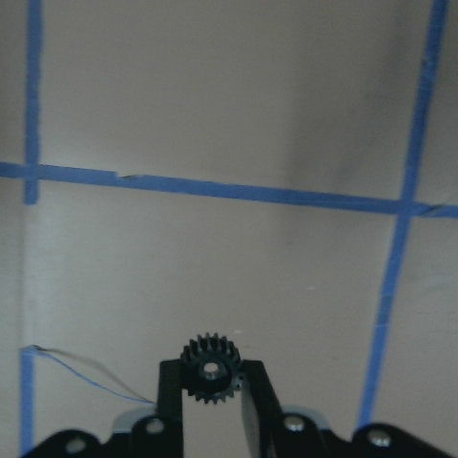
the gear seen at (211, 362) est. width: 0.020 m
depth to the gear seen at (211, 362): 0.154 m
